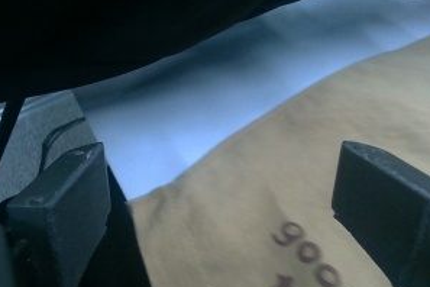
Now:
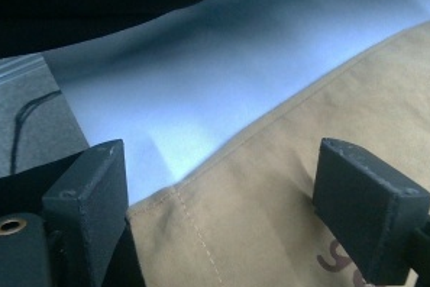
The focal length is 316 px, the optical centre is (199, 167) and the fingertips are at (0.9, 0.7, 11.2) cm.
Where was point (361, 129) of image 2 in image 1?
[314, 142]
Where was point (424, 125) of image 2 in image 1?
[364, 137]
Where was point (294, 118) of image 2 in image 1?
[261, 133]
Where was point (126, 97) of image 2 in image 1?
[135, 120]
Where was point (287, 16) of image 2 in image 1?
[263, 53]
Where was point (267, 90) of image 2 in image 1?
[238, 114]
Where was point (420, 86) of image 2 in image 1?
[362, 107]
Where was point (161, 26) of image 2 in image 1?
[163, 65]
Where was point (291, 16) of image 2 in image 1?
[266, 52]
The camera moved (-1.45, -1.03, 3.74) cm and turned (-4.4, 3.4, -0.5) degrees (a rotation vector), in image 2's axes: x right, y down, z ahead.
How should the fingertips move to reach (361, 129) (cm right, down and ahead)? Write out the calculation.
In image 1: (314, 142)
Lens distortion: small
Without the rotation = (314, 142) rotated by (4.4, -3.4, 0.5) degrees = (294, 119)
Disparity in x = 294 - 361 = -67 px
Pixels from centre = 294 - 199 = 95 px
Depth = (focal length × move right - pixels from centre × move ahead) / disparity = (316 × (-1.45) - 95 × 3.74) / (-67) = (-458.2 - 355.3) / (-67) = -813.5 / (-67) = 12.1 cm
Right of the camera = (x - centre x) × depth / focal length = (361 - 199) × 12.1 / 316 = 6.2 cm
Down from the camera = (y - centre y) × depth / focal length = (129 - 167) × 12.1 / 316 = -1.5 cm
From the fingertips = (right, down, depth) - fingertips = (6.2, -1.5, 12.1) - (0.9, 0.7, 11.2) = (5.3, -2.2, 0.9) cm
Would the fingertips close on that exact spot? no
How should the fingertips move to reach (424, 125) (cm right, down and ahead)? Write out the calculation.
In image 1: (364, 137)
Lens distortion: small
Without the rotation = (364, 137) rotated by (4.4, -3.4, 0.5) degrees = (343, 115)
Disparity in x = 343 - 424 = -81 px
Pixels from centre = 343 - 199 = 144 px
Depth = (focal length × move right - pixels from centre × move ahead) / disparity = (316 × (-1.45) - 144 × 3.74) / (-81) = (-458.2 - 538.56) / (-81) = -996.76 / (-81) = 12.3 cm
Right of the camera ≈ 8.9 cm
Down from the camera ≈ -1.7 cm
From the fingertips = (right, down, depth) - fingertips = (8.9, -1.7, 12.3) - (0.9, 0.7, 11.2) = (8.0, -2.4, 1.1) cm
Would the fingertips close on that exact spot? no
